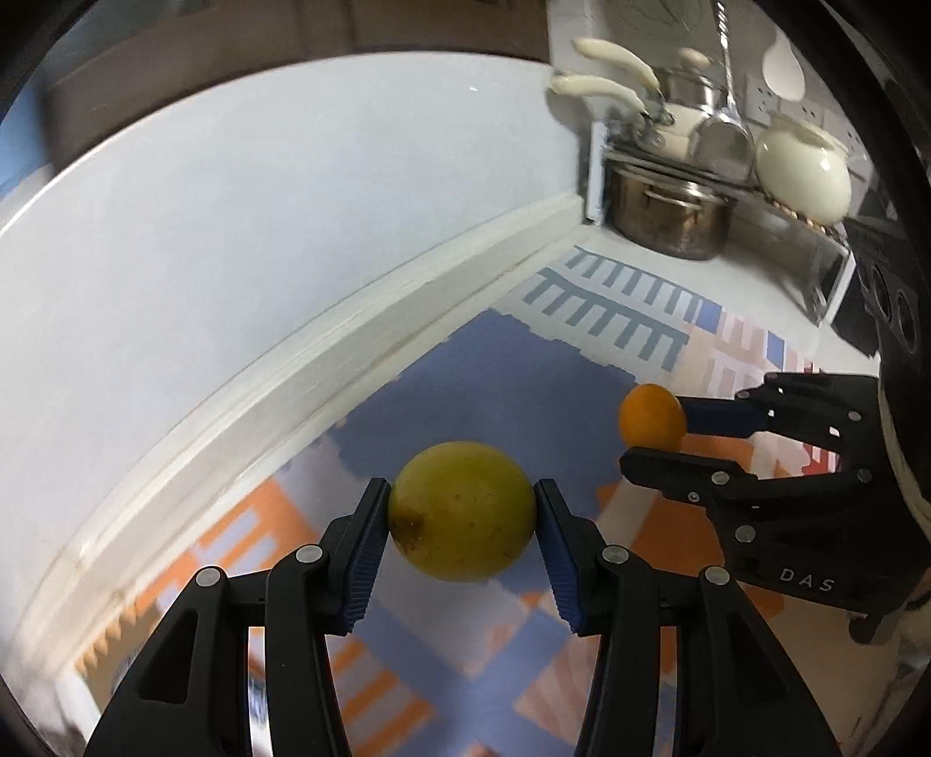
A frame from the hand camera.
Is the yellow lemon more than 10 cm wide, edge to edge?
no

Is it the patterned mat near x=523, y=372 or the steel pot that's closer to the camera?
patterned mat

Now determine: the orange or the yellow lemon, which is farther from the camera?
orange

